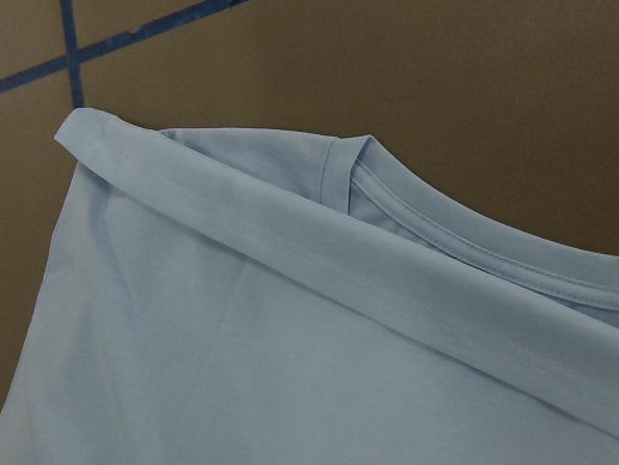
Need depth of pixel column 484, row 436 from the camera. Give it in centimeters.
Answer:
27.0
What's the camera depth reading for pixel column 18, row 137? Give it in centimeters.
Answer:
39.2
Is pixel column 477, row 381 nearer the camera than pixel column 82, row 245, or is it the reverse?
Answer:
pixel column 477, row 381
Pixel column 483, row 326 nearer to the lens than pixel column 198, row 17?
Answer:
Yes.
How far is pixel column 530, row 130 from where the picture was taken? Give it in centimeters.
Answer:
26.9
